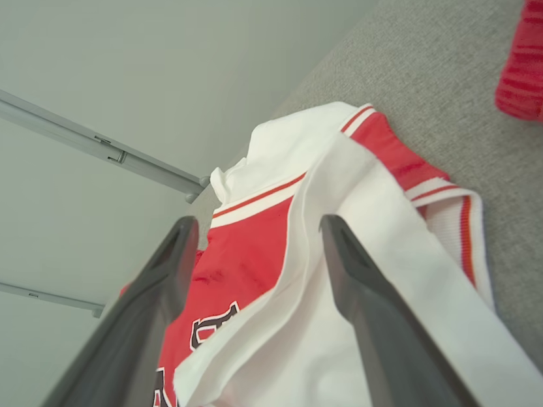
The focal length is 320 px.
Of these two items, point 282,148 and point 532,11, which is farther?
point 282,148

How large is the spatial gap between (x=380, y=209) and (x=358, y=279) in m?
0.051

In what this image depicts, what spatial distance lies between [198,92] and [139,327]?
0.583 meters

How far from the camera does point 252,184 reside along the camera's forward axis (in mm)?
238

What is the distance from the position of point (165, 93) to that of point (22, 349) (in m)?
1.268

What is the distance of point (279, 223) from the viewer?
0.631 ft

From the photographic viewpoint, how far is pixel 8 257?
940mm

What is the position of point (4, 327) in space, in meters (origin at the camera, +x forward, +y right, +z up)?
(1.133, -1.010, -0.473)

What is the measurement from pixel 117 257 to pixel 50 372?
28.96 inches

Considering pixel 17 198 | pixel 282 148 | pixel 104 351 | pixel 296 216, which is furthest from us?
pixel 17 198

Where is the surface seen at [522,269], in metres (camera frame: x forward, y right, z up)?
(0.102, 0.076, -0.020)

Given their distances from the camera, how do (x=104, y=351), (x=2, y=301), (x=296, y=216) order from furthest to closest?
1. (x=2, y=301)
2. (x=296, y=216)
3. (x=104, y=351)

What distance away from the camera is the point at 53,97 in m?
0.567

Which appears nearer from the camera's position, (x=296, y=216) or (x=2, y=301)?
(x=296, y=216)

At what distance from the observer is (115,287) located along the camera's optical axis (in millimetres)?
1148

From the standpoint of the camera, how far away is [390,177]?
12.2cm

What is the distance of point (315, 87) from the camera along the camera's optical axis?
0.251 m

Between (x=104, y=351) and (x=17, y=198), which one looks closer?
(x=104, y=351)

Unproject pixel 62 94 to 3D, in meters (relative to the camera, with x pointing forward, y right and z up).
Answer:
(0.565, -0.388, 0.202)

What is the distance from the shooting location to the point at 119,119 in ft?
2.048

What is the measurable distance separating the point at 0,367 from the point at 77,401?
1661 mm

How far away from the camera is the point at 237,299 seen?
203 mm

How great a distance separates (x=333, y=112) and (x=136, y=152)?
59.9 centimetres
